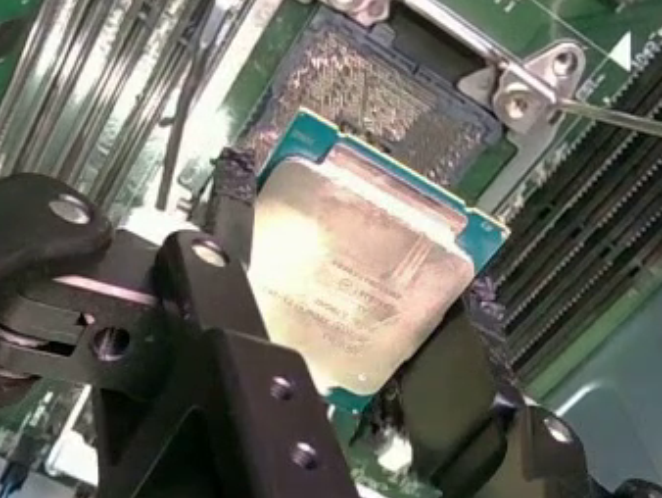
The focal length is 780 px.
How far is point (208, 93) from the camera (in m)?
0.18
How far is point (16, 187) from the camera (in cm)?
10.3
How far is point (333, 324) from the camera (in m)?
0.15
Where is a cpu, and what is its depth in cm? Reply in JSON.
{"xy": [367, 238], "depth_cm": 13.9}
